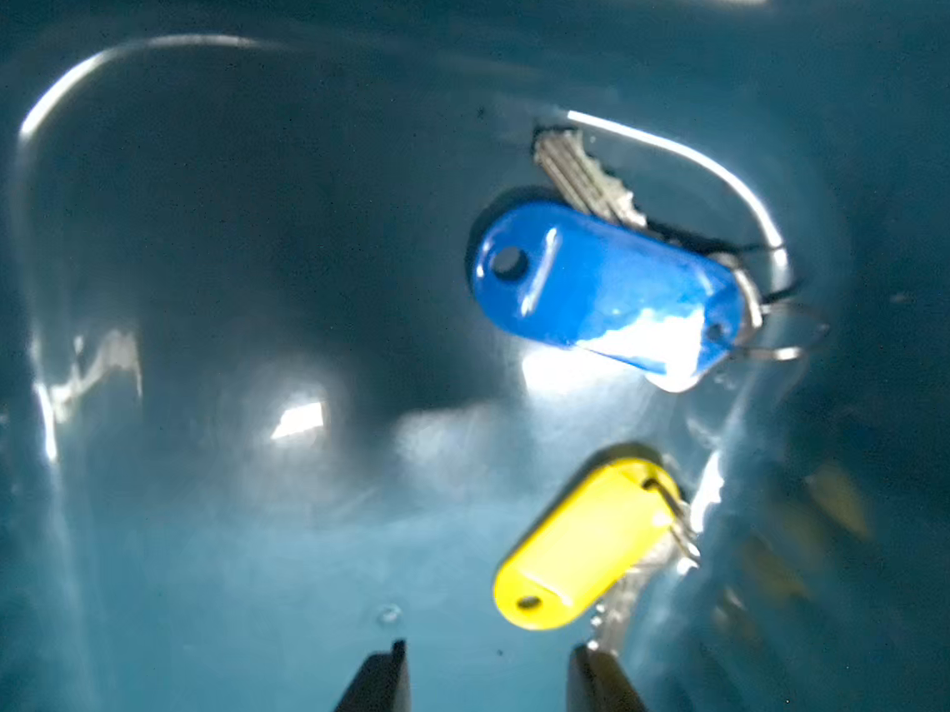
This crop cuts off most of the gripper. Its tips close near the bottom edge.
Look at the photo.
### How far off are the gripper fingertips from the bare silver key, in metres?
0.081 meters

